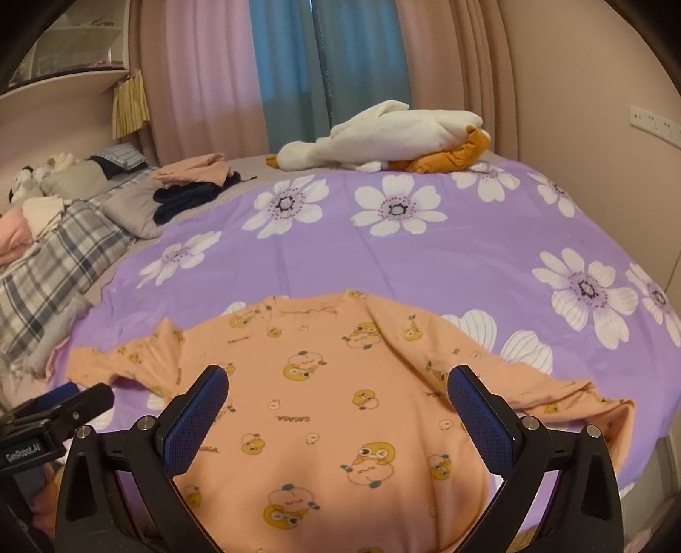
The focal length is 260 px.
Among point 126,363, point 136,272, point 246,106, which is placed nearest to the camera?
point 126,363

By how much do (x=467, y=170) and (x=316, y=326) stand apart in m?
0.637

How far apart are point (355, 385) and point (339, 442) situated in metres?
0.066

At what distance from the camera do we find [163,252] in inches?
25.16

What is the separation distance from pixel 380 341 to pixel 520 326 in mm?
191

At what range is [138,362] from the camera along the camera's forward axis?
0.911 ft

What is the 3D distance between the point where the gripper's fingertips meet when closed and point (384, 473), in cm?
13.2

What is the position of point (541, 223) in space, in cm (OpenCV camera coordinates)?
(49.8, -17.2, 49.4)

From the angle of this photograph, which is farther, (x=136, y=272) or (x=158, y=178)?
(x=158, y=178)

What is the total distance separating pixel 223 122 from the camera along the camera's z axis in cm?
119.6

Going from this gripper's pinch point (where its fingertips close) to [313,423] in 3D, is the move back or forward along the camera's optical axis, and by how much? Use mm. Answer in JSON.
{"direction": "forward", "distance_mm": 100}

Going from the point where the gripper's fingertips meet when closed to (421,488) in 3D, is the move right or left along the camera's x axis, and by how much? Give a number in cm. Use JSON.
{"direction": "right", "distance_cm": 6.6}

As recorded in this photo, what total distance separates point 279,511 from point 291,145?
3.576 feet

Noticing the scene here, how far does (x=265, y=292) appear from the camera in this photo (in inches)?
16.62

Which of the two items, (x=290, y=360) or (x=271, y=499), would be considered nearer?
(x=271, y=499)

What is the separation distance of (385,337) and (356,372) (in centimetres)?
5.5

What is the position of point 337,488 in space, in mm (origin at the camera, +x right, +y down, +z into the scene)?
(-2, 164, 176)

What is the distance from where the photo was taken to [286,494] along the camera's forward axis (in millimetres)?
173

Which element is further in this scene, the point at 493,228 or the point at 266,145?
the point at 266,145

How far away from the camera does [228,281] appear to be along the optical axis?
46.7 centimetres

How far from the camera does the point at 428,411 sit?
0.220 meters

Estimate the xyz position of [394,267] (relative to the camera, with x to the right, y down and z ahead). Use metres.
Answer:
(0.090, -0.041, 0.428)

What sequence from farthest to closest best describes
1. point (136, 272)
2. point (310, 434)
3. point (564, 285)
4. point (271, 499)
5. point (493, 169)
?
point (493, 169) → point (136, 272) → point (564, 285) → point (310, 434) → point (271, 499)

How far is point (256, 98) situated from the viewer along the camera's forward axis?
1.127 metres

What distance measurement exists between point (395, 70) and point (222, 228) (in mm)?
1238

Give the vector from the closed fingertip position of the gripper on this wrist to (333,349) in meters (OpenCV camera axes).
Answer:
(-0.009, 0.031, 0.175)

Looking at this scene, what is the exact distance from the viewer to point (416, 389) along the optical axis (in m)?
0.244
